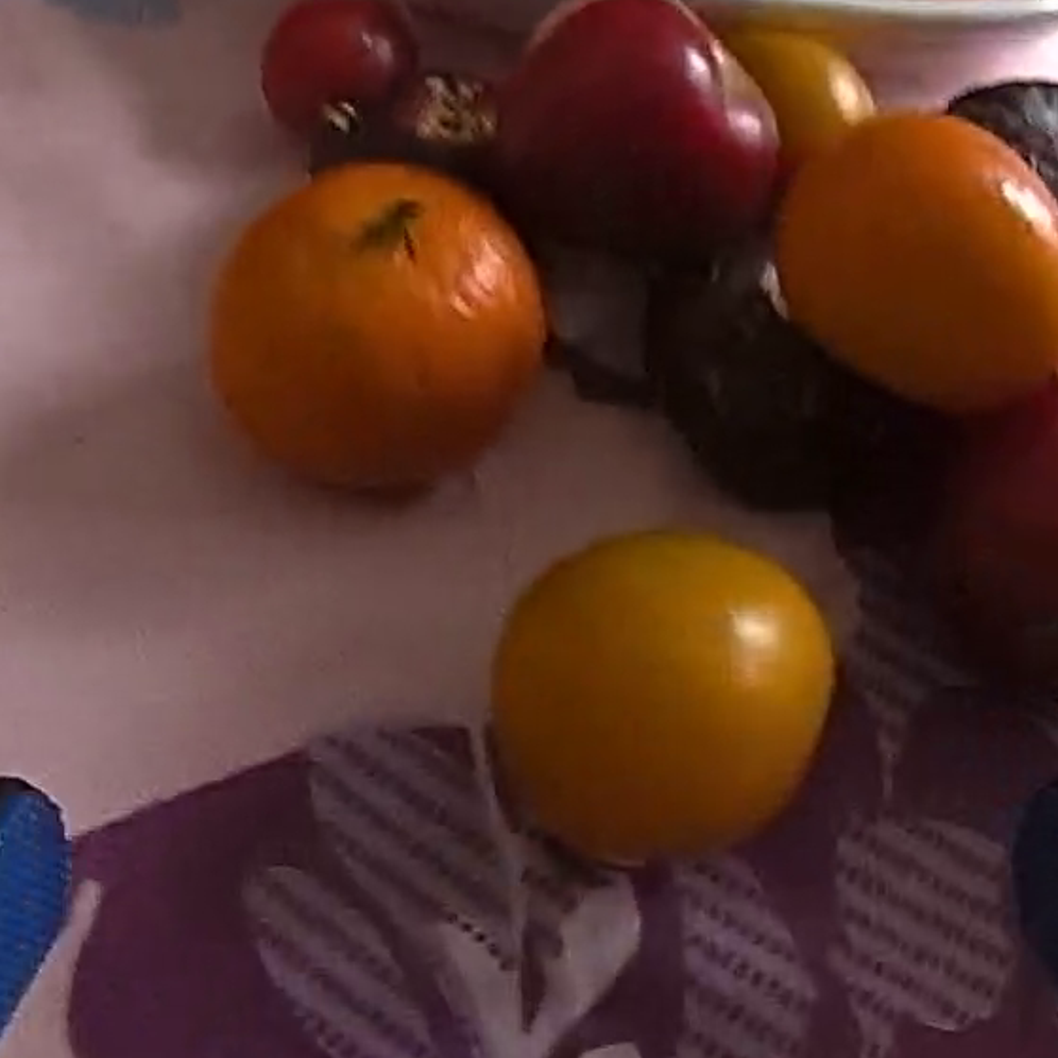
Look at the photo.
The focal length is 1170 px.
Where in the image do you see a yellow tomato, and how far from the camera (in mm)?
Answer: column 662, row 694, 115 millimeters
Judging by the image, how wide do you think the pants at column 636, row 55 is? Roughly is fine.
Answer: This photo doesn't show any pants.
